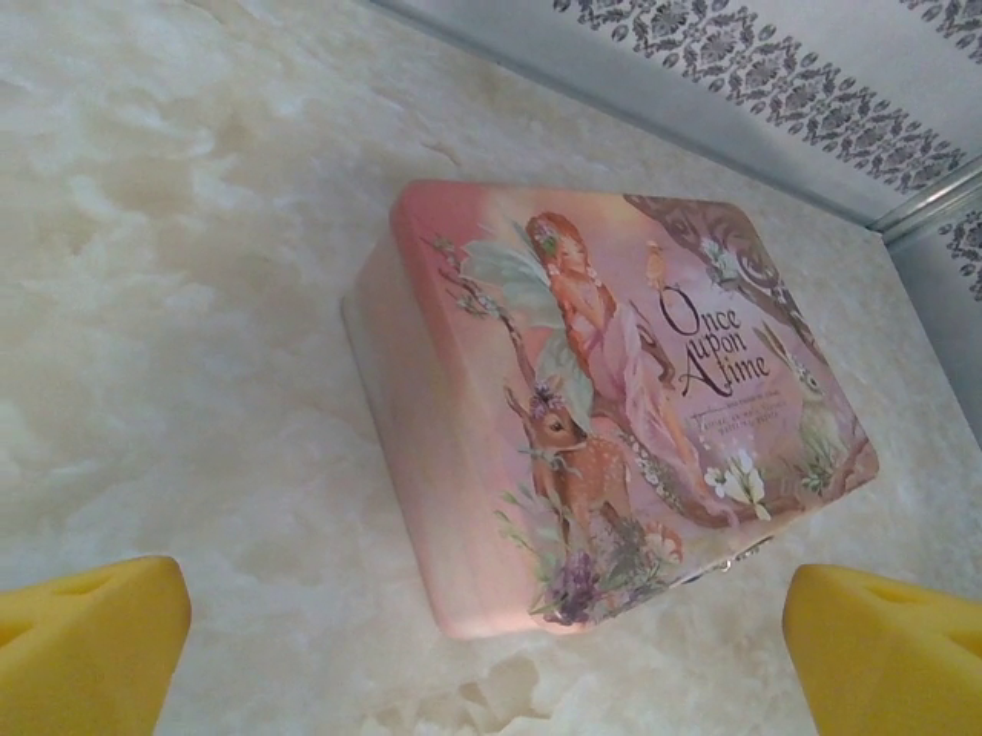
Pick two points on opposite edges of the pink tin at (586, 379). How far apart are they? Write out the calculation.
Real span ≈ 17.5 cm
Endpoints: (502, 188), (676, 583)
Span in the image = √((676 − 502)² + (583 − 188)²) = 432 px
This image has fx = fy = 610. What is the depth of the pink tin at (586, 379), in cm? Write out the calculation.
Distance = focal length × real span / span in the image = 610 × 17.5 / 432 = 24.7 cm
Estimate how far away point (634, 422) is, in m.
0.244
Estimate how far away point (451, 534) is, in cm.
23.1
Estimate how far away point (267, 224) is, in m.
0.299
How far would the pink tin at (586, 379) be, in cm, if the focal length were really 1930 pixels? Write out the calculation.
Distance = focal length × real span / span in the image = 1930 × 17.5 / 432 = 78.2 cm
